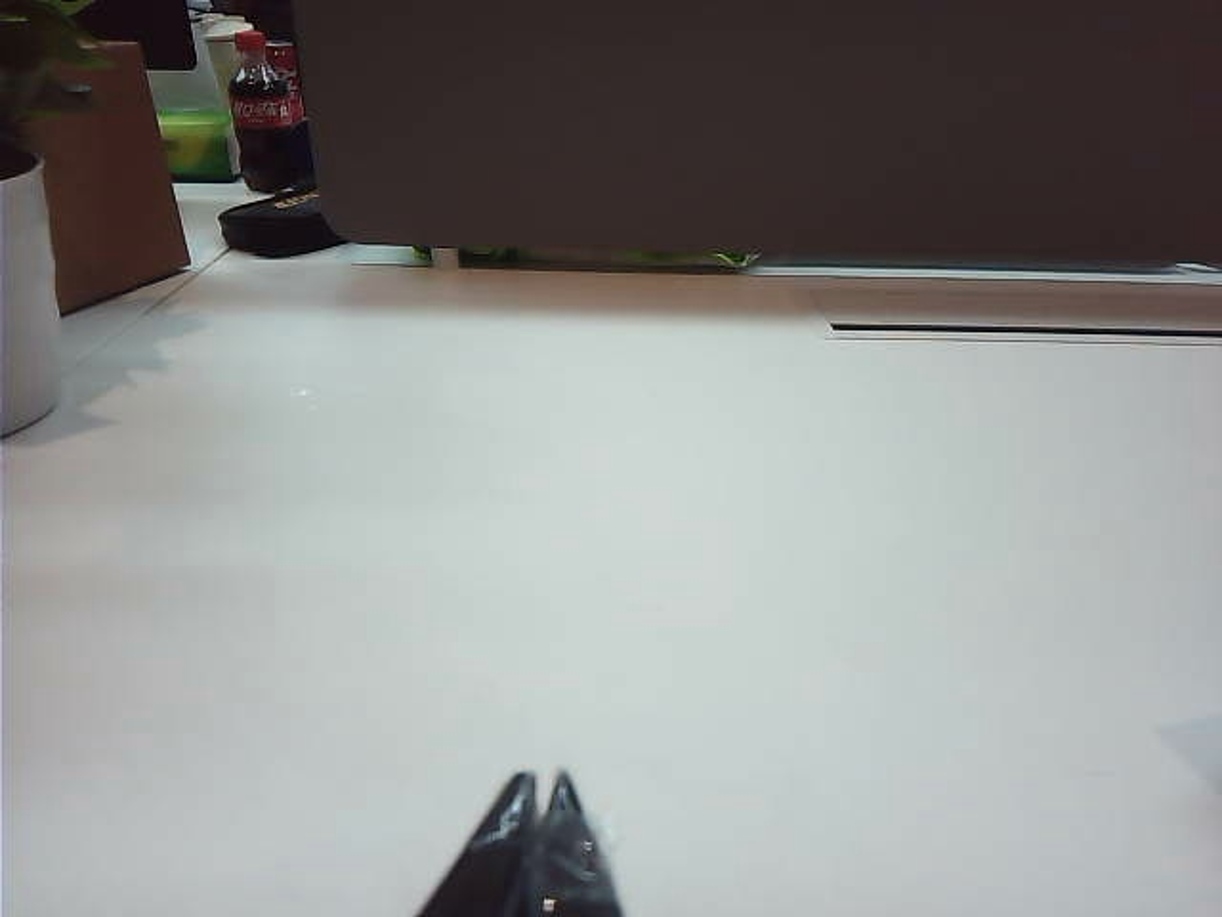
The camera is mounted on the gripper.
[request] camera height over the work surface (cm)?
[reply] 23.5 centimeters
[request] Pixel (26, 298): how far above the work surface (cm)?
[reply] 7.3 centimeters
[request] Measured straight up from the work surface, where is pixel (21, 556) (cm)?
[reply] 0.0 centimeters
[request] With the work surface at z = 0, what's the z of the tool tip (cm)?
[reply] 15.4 centimeters
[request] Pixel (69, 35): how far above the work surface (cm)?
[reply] 19.2 centimeters
